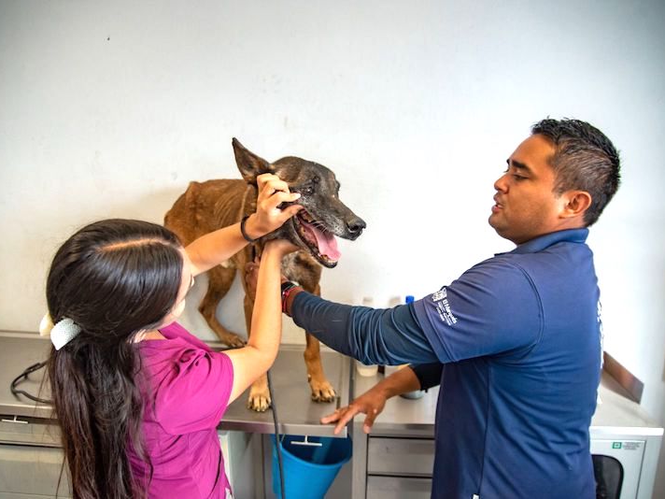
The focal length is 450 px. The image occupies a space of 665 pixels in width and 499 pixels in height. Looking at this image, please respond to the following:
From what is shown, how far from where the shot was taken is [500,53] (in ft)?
6.26

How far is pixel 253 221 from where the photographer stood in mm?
1314

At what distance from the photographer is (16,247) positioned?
7.59ft

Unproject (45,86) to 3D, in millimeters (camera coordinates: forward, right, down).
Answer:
(2082, -1363, -773)

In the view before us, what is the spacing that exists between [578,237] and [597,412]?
0.99m

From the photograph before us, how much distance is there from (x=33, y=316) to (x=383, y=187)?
6.63 ft

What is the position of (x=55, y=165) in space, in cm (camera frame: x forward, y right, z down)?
(218, -137, -41)

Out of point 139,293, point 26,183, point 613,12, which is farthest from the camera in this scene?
point 26,183

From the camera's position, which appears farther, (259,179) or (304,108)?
(304,108)

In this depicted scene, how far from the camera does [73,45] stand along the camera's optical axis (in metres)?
2.03

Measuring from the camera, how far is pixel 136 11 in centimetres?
197

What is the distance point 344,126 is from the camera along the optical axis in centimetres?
201

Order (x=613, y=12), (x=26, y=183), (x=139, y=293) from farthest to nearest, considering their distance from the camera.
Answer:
1. (x=26, y=183)
2. (x=613, y=12)
3. (x=139, y=293)

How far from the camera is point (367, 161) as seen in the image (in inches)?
80.6

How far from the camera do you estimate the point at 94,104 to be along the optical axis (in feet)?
6.84

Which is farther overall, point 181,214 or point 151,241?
point 181,214

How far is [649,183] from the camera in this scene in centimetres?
200

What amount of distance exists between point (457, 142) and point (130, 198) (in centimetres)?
159

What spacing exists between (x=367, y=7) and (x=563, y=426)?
1.71m

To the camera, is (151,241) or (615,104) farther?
(615,104)

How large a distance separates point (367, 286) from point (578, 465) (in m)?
1.16

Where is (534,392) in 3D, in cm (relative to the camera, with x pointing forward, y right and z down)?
(116, 52, 36)

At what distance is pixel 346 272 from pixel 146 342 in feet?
3.96
